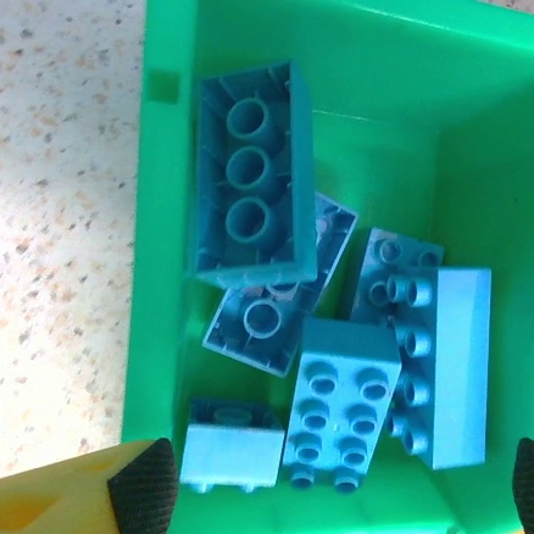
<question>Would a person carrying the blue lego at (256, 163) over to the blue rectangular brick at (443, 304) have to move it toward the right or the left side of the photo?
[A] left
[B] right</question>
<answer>[B]</answer>
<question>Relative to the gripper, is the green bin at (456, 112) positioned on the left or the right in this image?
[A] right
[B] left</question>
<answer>[A]</answer>
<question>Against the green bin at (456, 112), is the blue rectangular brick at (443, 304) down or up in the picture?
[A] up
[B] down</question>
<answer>[B]</answer>
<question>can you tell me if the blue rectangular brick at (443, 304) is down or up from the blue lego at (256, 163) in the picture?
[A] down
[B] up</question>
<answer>[A]</answer>
